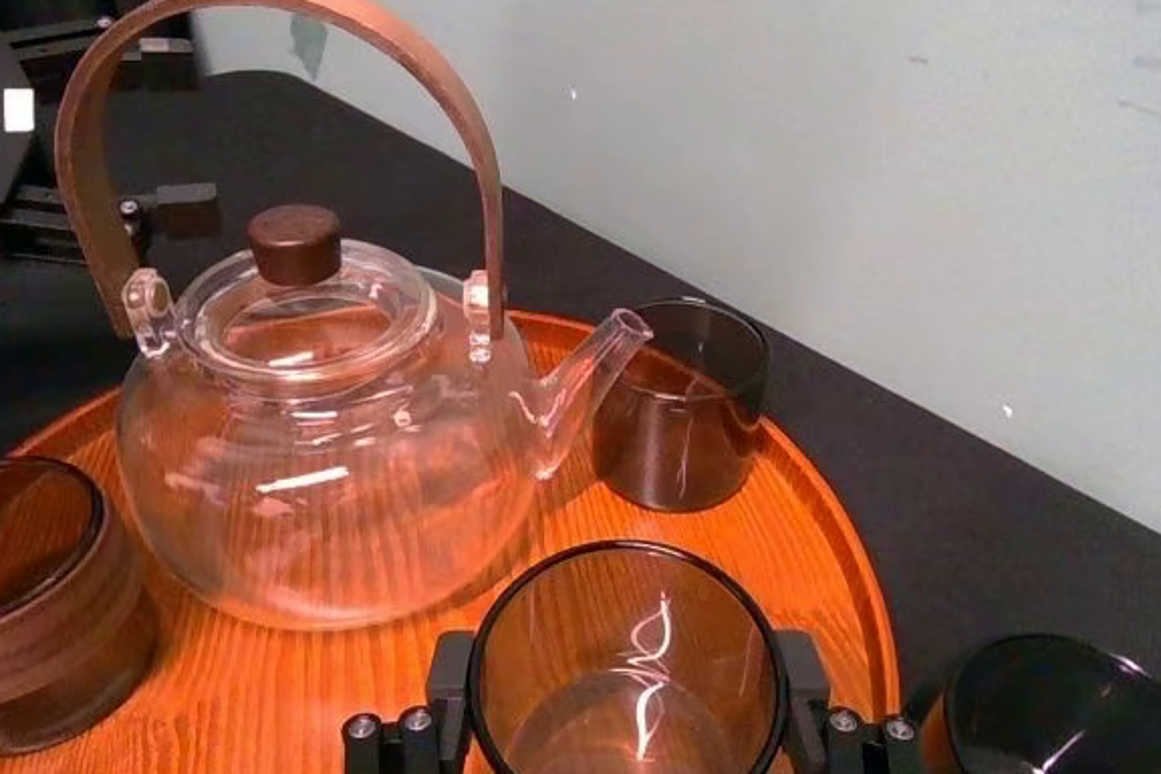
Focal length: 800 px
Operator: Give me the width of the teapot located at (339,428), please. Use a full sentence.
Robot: The physical width of the teapot located at (339,428) comes out to 18.4 centimeters.
